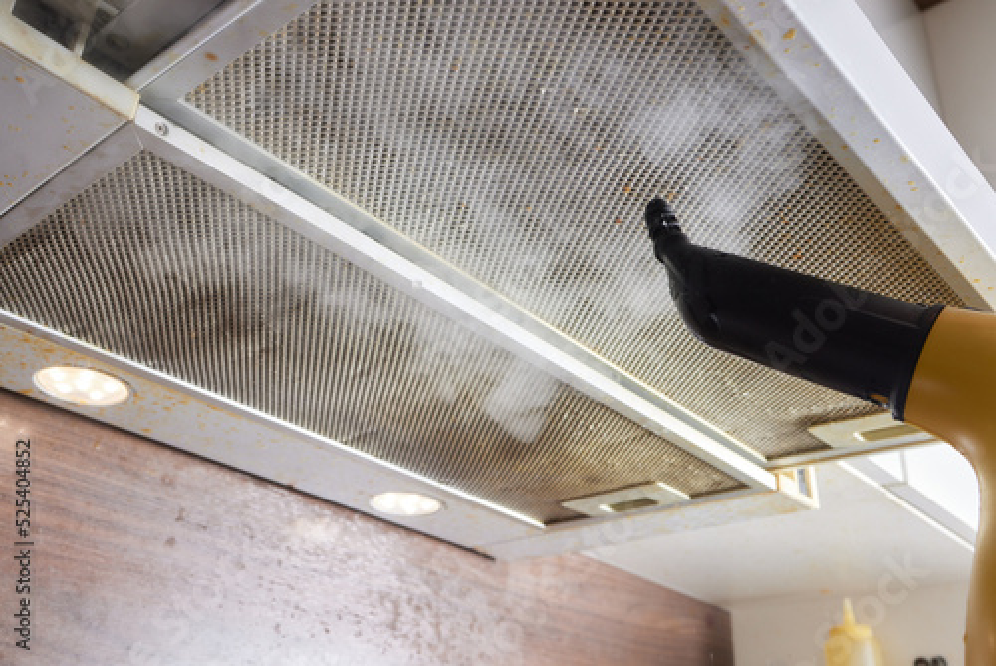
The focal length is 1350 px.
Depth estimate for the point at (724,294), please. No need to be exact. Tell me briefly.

The estimated depth of the point at (724,294) from the camera is 52 centimeters.

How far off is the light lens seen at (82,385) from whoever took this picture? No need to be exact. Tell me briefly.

The light lens seen at (82,385) lies at roughly 86 centimeters from the camera.

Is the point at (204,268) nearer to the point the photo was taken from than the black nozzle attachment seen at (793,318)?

No

